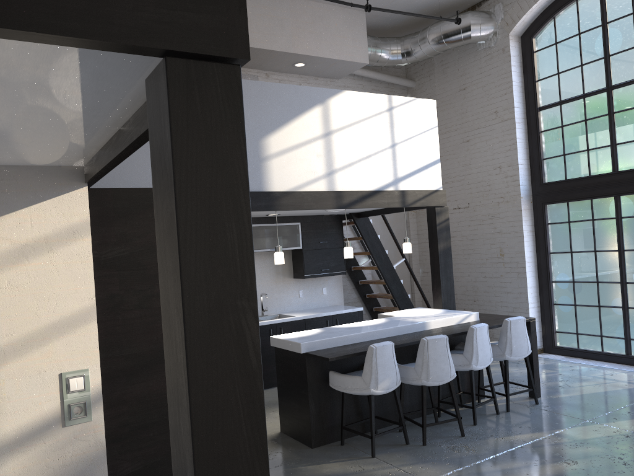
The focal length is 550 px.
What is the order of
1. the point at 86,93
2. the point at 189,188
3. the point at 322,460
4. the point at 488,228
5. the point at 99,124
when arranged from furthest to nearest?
the point at 488,228, the point at 322,460, the point at 99,124, the point at 86,93, the point at 189,188

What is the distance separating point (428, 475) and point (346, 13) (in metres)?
6.77

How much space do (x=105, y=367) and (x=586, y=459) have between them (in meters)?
3.68

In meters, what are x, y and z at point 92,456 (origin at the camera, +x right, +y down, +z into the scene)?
(-1.09, 1.02, 2.68)

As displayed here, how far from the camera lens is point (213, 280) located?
1099 mm

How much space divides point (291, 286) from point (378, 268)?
1.35 meters

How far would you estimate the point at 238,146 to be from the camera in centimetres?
114

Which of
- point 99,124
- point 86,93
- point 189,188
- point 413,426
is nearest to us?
point 189,188

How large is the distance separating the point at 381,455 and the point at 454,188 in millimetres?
5565

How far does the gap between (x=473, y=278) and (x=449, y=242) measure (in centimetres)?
250

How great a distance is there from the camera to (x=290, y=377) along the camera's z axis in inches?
206

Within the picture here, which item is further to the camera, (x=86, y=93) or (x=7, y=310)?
(x=7, y=310)

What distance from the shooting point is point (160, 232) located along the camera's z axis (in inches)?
46.0

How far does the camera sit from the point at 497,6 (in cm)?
819

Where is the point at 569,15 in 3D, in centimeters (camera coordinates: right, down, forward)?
(350, -320, 760)

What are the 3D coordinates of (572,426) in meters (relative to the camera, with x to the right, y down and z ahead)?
(2.35, 1.65, 5.04)

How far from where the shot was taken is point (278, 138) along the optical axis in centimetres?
554

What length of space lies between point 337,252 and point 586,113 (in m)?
3.94

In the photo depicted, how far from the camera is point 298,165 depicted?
5.65m

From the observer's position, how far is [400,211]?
736 centimetres

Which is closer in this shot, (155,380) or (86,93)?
(86,93)

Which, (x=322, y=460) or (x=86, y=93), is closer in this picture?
(x=86, y=93)

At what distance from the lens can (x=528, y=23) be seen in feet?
26.3
